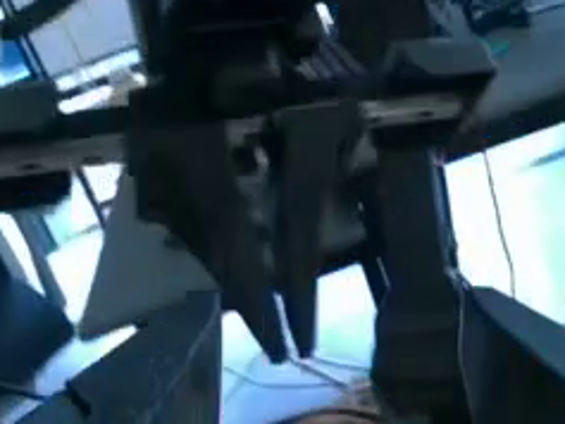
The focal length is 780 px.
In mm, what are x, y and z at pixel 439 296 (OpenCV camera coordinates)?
(100, 54, 496)

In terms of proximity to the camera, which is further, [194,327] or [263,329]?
[263,329]

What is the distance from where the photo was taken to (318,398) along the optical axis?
741 millimetres

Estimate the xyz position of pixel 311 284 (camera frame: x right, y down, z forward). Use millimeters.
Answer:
(9, 23, 250)

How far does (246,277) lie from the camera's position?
24.4 cm

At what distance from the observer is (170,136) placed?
0.24m

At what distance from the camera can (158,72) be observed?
0.836ft

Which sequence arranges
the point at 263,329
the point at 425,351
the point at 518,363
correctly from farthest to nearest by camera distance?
the point at 425,351, the point at 263,329, the point at 518,363

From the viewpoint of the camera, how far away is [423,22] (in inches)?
20.55

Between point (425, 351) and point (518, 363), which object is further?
point (425, 351)

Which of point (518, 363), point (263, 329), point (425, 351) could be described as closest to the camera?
point (518, 363)

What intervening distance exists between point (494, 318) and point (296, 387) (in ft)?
2.28

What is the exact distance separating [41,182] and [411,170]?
288 millimetres

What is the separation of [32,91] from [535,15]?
39.87 inches

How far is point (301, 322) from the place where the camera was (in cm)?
24.7

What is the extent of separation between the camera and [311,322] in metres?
0.25

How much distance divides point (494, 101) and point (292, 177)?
704 millimetres

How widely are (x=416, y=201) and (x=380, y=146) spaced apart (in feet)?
0.62

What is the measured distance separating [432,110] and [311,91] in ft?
0.18

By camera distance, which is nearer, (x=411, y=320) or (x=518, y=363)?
(x=518, y=363)

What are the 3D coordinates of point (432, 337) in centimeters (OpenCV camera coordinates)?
(9.6, 7.9, 49.6)

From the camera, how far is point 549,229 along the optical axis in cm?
252.3

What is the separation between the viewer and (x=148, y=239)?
3.552 feet
